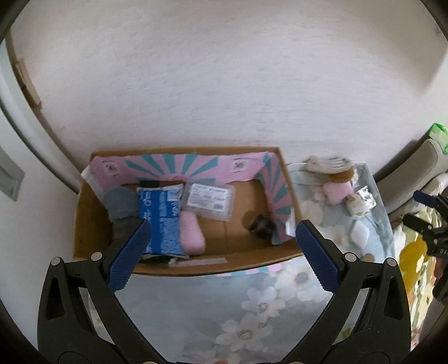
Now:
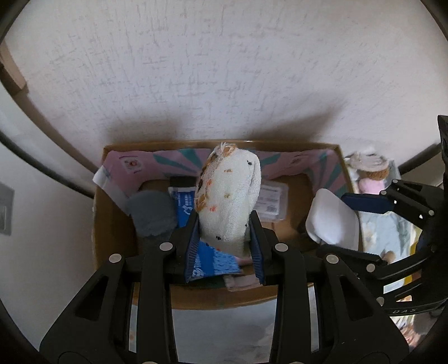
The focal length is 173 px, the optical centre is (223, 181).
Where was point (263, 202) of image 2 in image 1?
[210, 200]
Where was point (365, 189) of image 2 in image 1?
[328, 192]
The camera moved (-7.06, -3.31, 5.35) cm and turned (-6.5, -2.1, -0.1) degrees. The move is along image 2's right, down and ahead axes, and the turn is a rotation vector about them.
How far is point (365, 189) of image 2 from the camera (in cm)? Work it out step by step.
In image 1: (328, 192)
Lens distortion: too large to triangulate
Depth by eye ≈ 31.5 cm
